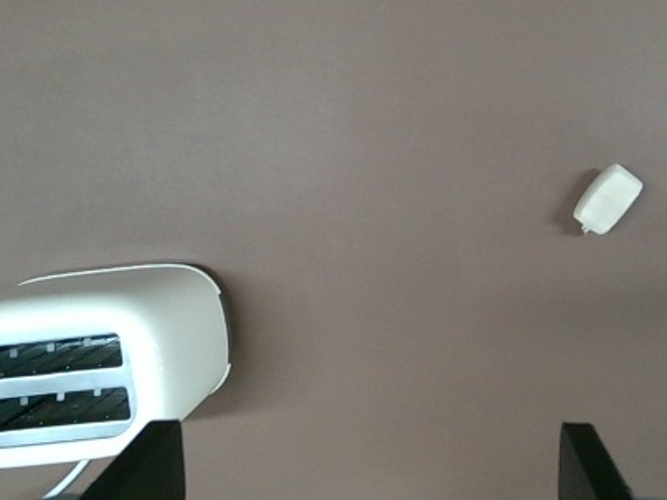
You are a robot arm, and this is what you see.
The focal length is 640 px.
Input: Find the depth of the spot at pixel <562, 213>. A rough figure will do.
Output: 60 centimeters
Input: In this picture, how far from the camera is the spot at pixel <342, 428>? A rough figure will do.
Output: 66 centimeters
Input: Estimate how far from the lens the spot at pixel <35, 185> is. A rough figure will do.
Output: 68 centimeters
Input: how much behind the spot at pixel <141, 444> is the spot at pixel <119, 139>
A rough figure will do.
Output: 51 centimeters
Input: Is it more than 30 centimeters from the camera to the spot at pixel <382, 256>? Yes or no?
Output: yes
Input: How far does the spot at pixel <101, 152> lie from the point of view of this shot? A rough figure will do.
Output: 66 centimeters
